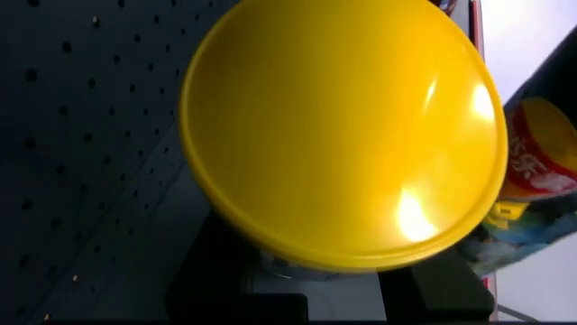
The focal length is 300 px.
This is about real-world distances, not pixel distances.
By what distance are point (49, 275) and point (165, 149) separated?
0.130m

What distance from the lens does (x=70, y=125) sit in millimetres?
189

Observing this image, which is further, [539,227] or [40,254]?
[40,254]

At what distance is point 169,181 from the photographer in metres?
0.292

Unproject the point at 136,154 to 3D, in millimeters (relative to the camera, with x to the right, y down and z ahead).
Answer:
(-127, -11, 247)

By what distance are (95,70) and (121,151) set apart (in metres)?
0.063

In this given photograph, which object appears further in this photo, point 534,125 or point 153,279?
point 153,279

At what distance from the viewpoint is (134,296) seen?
0.244 meters

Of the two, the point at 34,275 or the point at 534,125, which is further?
the point at 34,275

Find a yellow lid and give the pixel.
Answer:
[343, 126]

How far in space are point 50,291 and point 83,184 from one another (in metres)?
0.075

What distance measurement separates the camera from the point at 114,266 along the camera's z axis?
9.83 inches

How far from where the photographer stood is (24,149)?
17.0cm

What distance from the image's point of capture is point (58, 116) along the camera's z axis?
0.592 ft

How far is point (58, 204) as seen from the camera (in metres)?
0.194

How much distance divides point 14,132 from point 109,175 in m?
0.070

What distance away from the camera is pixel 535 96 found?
0.139 metres

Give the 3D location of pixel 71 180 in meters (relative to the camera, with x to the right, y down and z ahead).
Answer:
(-0.147, 0.008, 0.199)
